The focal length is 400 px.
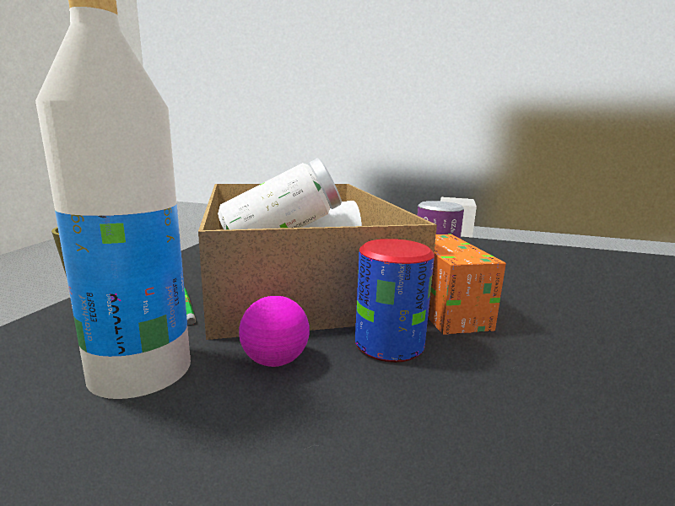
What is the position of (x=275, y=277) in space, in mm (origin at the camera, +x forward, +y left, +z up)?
(426, 67, -27)

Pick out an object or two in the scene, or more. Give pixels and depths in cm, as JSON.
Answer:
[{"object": "ball", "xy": [274, 331], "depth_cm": 34.9}, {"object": "can", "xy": [393, 298], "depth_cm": 37.2}, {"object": "bottle", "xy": [115, 207], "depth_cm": 28.8}, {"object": "box", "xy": [464, 287], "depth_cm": 44.0}]

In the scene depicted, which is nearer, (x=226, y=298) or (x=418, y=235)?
(x=226, y=298)

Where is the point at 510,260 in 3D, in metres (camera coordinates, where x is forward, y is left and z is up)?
(0.741, -0.324, -0.013)

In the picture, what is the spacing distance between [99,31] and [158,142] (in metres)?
0.080

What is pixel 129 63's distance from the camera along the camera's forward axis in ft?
0.939

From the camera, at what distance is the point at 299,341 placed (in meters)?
0.362

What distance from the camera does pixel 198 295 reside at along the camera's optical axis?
0.540 meters

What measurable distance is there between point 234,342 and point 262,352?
0.084 metres

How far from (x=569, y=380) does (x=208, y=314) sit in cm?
36.2

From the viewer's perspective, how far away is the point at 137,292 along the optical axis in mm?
311

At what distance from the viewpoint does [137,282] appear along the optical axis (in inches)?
12.15

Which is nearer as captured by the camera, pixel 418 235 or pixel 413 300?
pixel 413 300

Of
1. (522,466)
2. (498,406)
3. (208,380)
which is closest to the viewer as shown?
(522,466)

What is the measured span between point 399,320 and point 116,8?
33.9 cm

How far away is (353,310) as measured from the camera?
0.461 meters

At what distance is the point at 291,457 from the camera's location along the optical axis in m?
0.276

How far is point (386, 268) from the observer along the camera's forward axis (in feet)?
1.198
